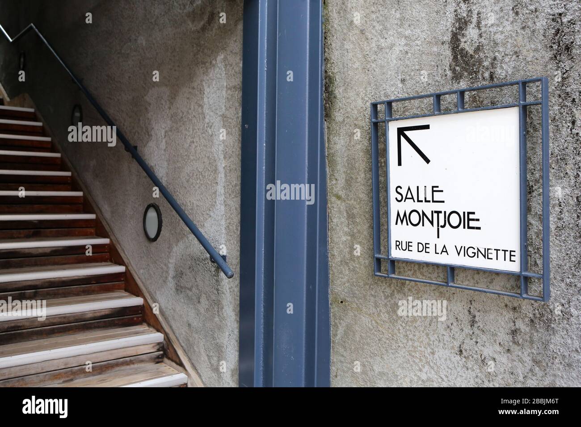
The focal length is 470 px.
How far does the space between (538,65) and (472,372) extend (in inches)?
42.3

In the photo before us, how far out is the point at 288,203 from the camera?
2.18 m

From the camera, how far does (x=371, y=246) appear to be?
201 centimetres

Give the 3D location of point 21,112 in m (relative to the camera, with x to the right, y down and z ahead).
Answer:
(-2.84, -1.06, 4.97)

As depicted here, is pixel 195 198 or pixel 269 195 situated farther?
pixel 195 198

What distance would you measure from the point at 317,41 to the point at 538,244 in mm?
1311

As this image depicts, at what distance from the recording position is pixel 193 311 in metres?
2.72

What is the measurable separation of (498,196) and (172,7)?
222 cm

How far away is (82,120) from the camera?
4184 millimetres

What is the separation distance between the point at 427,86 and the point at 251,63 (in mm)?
844

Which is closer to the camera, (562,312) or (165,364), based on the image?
(562,312)

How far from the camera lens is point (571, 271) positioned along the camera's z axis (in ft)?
4.75

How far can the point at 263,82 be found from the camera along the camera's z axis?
7.23 ft

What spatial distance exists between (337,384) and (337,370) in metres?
0.06

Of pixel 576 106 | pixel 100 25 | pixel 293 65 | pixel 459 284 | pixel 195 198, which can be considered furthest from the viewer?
pixel 100 25

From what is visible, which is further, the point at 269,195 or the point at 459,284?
the point at 269,195

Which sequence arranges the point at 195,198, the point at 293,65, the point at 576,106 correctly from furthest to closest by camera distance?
1. the point at 195,198
2. the point at 293,65
3. the point at 576,106

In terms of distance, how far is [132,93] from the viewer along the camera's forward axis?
3.31 m

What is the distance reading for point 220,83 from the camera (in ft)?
8.15

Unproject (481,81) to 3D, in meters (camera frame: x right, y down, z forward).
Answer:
(0.67, -0.47, 1.65)

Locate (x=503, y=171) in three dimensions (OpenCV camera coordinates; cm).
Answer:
(70, -14, 155)

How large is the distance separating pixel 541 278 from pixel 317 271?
95cm

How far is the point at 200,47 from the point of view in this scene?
2605 mm
